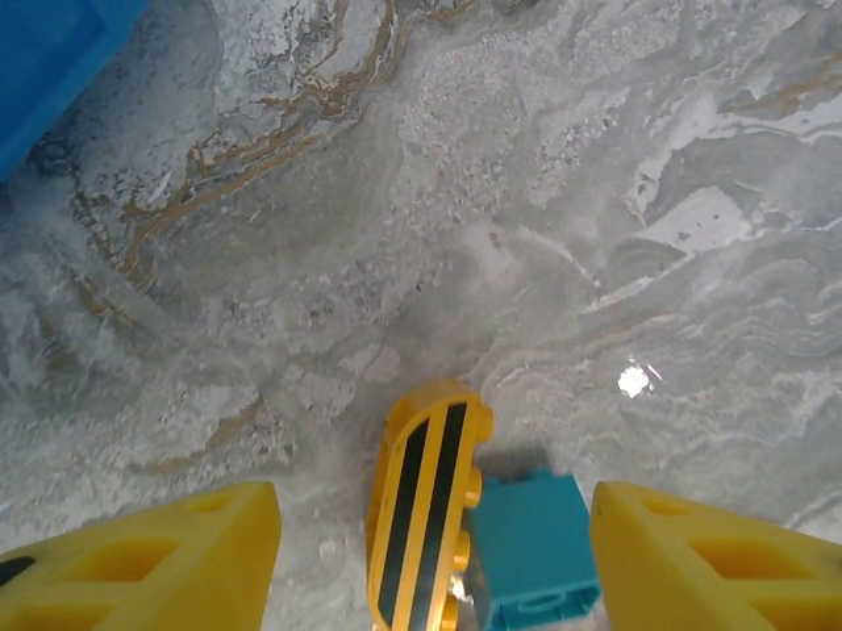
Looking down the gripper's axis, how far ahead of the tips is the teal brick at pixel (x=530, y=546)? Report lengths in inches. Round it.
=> That'd be 1 inch.
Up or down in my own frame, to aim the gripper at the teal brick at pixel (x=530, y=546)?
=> Move down.
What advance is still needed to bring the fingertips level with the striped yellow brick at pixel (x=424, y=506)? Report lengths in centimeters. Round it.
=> Estimated 2 centimeters.
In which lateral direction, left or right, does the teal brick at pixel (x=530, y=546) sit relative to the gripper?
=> Right.
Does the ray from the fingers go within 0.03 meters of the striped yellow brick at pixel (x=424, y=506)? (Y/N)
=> Y
